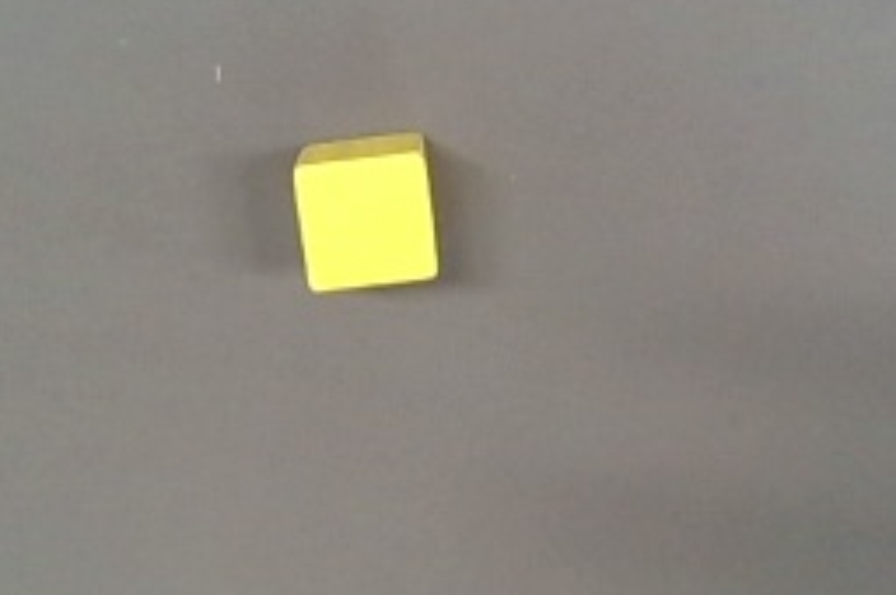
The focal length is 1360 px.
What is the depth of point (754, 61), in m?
0.543
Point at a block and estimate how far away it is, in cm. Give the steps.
Location: (365, 215)
Opposite edges: (299, 222), (435, 205)
Span in the image = √((435 - 299)² + (222 - 205)²) = 137 px
Actual span ≈ 5.1 cm
Depth = focal length × actual span / span in the image = 1360 × 5.1 / 137 = 50.6 cm
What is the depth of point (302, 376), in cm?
57.9
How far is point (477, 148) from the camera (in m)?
0.553
